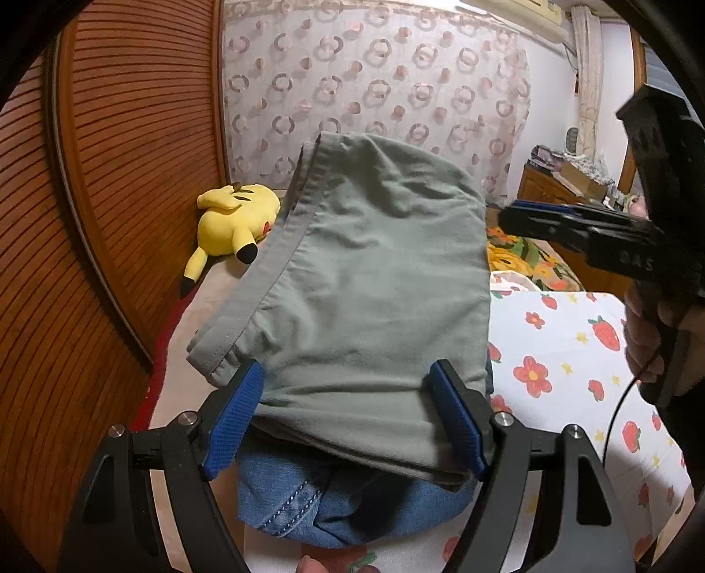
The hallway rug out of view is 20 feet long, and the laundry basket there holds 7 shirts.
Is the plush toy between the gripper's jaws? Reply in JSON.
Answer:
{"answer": "no"}
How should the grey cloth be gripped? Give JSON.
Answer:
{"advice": "Close the jaws gently on the folded fabric and lift slowly so it stays folded."}
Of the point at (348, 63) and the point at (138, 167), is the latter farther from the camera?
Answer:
No
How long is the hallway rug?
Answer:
20 feet
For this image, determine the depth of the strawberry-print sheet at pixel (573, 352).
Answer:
Around 10.4 inches
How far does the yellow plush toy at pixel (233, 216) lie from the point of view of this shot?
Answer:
Around 29.1 inches
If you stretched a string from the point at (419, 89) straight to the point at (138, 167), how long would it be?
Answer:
Around 68.1 inches
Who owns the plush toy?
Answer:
The photo can't show who owns the plush toy.
